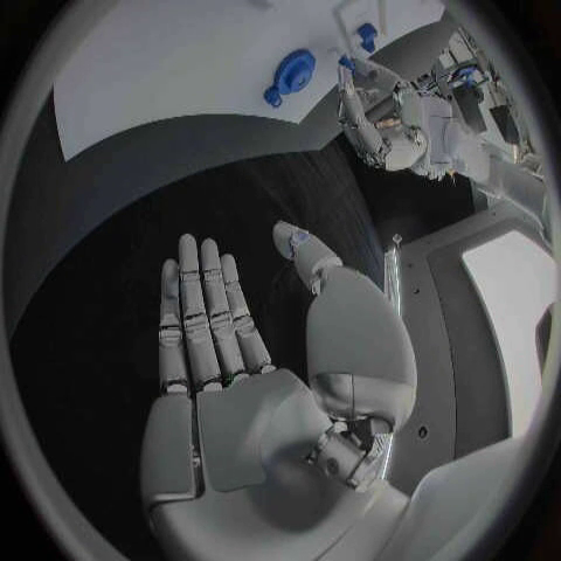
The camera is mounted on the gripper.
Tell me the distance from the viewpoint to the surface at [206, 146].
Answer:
about 7.4 inches
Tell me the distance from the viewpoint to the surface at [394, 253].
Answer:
about 99.4 inches
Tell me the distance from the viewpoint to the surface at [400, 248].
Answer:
about 99.1 inches
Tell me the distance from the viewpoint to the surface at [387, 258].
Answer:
about 100.8 inches
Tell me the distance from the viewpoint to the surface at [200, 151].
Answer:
about 7.3 inches
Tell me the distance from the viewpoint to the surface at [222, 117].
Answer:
about 6.1 inches
